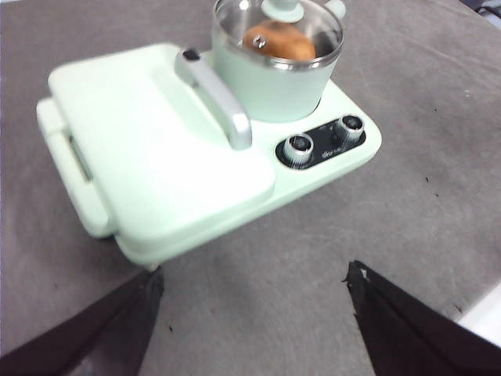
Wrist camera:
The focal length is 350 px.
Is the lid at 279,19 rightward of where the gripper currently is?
Yes.
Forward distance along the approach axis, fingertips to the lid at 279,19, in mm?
355 mm.
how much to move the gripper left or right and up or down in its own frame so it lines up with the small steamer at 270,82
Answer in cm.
Right: 1.5 cm / up: 4.3 cm.
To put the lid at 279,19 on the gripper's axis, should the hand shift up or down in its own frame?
Up.
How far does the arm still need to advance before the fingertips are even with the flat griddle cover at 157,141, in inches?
10.0 in.
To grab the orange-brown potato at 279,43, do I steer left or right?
Right.
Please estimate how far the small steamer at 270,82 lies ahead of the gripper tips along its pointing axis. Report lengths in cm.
30.6 cm.
